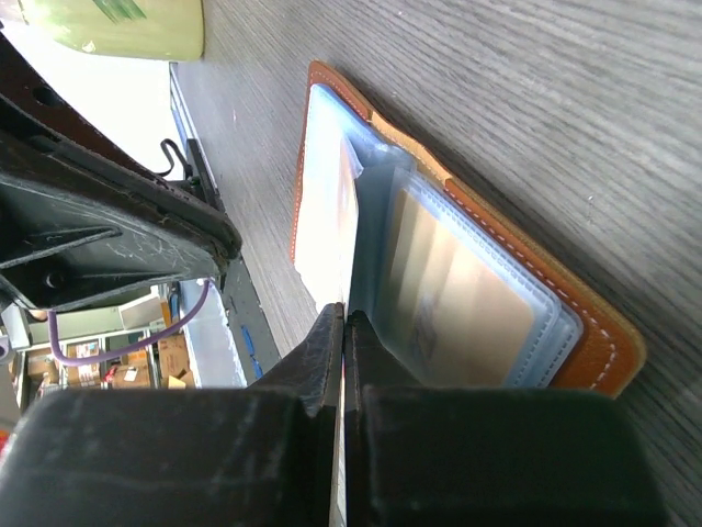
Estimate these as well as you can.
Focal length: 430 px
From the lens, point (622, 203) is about 7.9 cm away.
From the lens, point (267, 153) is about 27.0 cm away.
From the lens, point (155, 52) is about 39.0 cm away.
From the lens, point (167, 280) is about 15.2 cm away.
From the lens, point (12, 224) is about 14.8 cm away.
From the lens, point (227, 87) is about 34.0 cm away.
